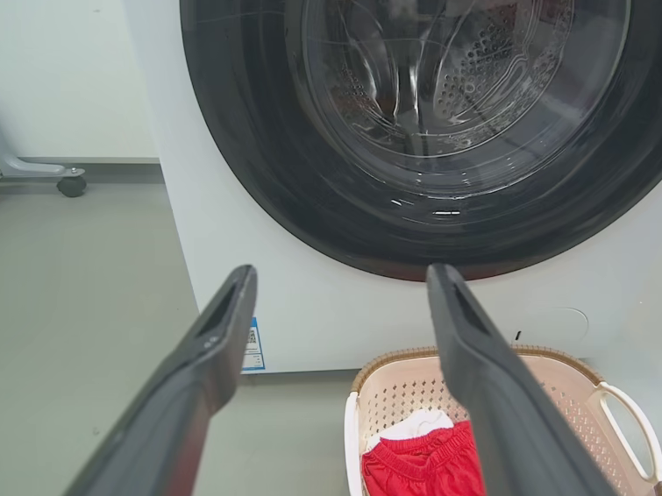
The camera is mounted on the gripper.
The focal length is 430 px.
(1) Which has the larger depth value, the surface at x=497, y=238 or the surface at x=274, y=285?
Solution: The surface at x=274, y=285
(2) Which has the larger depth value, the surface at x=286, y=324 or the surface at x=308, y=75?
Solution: The surface at x=286, y=324
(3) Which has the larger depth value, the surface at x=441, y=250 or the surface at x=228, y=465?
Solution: The surface at x=228, y=465
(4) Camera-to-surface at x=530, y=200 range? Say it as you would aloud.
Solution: Forty-seven centimetres
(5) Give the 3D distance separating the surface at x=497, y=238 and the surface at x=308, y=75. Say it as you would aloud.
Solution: Twenty-seven centimetres
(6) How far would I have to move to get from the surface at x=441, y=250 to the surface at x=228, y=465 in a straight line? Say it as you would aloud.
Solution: Thirty-nine centimetres
